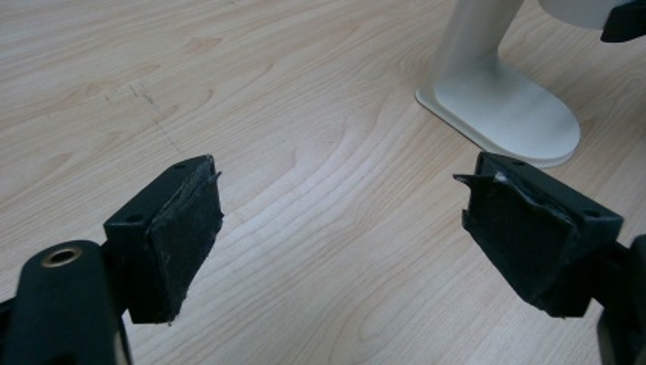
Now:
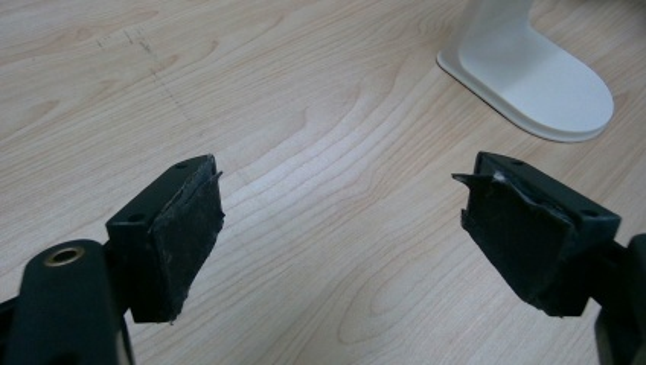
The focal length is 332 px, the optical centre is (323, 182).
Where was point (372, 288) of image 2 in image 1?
[360, 315]
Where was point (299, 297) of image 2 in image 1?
[293, 327]
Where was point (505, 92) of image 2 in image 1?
[479, 124]
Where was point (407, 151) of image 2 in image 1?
[390, 184]
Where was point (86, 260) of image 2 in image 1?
on the gripper
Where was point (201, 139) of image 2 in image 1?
hidden
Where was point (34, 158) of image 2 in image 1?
[50, 208]
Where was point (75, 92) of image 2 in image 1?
[86, 144]
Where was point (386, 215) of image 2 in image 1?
[371, 246]
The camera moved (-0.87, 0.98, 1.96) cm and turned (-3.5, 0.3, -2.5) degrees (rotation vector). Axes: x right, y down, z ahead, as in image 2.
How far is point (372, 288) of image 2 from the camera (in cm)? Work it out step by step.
Match in image 1: (360, 315)
Lens distortion: small
With the camera's turn undone = (360, 315) rotated by (3.5, -0.3, 2.5) degrees = (352, 293)
Parallax in x = 352 − 372 = -20 px
Pixels from centre = 352 − 323 = 29 px
Depth = (focal length × move right − pixels from centre × move ahead) / parallax = (332 × (-0.87) − 29 × 1.96) / (-20) = (-288.84 − 56.84) / (-20) = -345.68 / (-20) = 17.3 cm
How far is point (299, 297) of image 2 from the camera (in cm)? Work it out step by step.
Match in image 1: (293, 327)
Lens distortion: small
With the camera's turn undone = (293, 327) rotated by (3.5, -0.3, 2.5) degrees = (286, 302)
Parallax in x = 286 − 299 = -13 px
Pixels from centre = 286 − 323 = -37 px
Depth = (focal length × move right − pixels from centre × move ahead) / parallax = (332 × (-0.87) − (-37) × 1.96) / (-13) = (-288.84 − (-72.52)) / (-13) = -216.32 / (-13) = 16.6 cm
